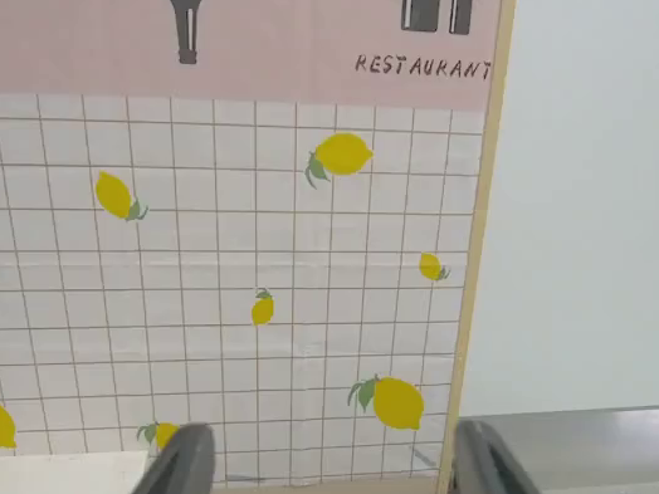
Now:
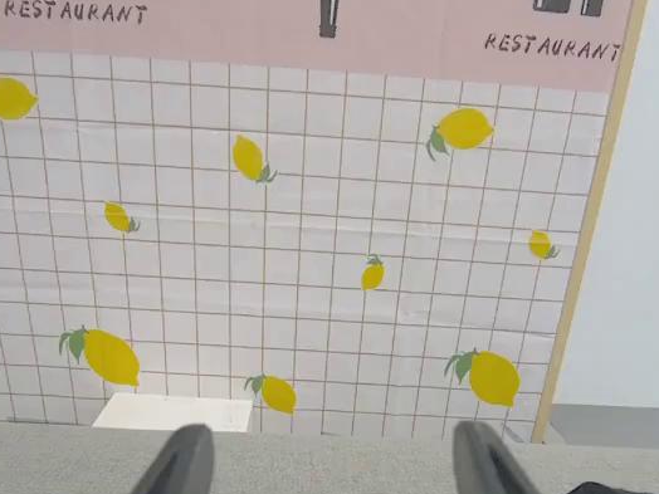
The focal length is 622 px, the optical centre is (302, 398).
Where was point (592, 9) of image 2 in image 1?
[461, 27]
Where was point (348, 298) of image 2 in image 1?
[240, 335]
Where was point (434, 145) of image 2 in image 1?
[313, 172]
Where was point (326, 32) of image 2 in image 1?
[186, 57]
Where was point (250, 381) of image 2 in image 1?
[143, 430]
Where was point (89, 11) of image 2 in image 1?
out of view
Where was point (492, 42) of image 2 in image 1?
[362, 63]
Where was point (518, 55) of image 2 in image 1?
[390, 76]
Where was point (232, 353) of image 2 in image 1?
[119, 403]
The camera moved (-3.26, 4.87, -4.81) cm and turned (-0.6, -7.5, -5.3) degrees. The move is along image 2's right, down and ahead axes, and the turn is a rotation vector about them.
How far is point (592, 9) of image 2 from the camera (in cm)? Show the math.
In image 1: (461, 27)
Lens distortion: too large to triangulate
Depth by eye ≈ 75.3 cm
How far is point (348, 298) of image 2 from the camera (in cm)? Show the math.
In image 1: (240, 335)
Lens distortion: small
Without the rotation = (240, 335) rotated by (0.6, 7.5, 5.3) degrees = (328, 327)
Shift in y = 327 - 298 = 29 px
Pixels from centre = 327 - 398 = -71 px
Depth = (focal length · move down - pixels from centre · move ahead) / shift = (622 · 4.87 - (-71) · (-4.81)) / 29 = (3029.14 - 341.51) / 29 = 2687.63 / 29 = 92.7 cm
